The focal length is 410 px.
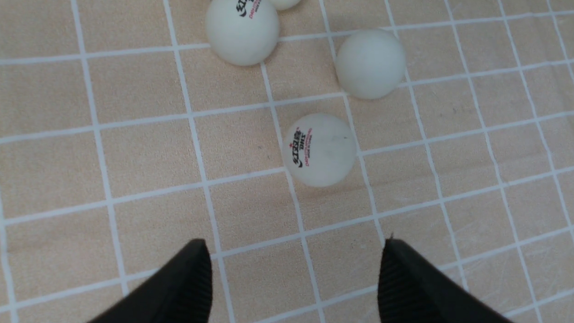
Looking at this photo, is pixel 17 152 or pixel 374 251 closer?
pixel 17 152

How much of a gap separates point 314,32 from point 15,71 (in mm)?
163

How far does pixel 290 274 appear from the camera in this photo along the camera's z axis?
0.732ft

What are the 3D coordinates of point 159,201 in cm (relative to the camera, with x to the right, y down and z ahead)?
(-6.5, 2.0, 21.2)

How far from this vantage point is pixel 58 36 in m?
0.215

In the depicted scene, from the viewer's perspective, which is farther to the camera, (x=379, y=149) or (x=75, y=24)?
(x=379, y=149)

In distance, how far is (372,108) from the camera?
25.9cm

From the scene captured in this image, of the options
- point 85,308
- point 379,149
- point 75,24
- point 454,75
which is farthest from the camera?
point 454,75

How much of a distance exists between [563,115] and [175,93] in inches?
10.69

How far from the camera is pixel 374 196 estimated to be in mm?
247

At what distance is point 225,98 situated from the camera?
0.765 ft

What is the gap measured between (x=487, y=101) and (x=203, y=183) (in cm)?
20.0

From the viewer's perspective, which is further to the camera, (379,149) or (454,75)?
(454,75)

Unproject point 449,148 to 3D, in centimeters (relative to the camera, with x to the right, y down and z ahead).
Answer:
(10.5, -0.8, 26.8)

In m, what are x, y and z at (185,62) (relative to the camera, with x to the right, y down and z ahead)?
(-0.056, -0.055, 0.231)

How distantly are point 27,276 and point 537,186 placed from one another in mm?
305

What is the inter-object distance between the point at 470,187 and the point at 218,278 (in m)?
0.168

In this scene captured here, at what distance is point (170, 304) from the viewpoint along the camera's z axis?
8.2 cm

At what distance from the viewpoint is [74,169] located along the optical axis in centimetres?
20.4

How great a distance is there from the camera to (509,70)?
0.971ft

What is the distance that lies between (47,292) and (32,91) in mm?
98

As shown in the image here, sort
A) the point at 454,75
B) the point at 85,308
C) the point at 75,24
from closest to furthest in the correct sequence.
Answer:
1. the point at 85,308
2. the point at 75,24
3. the point at 454,75

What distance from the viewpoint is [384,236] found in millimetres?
243
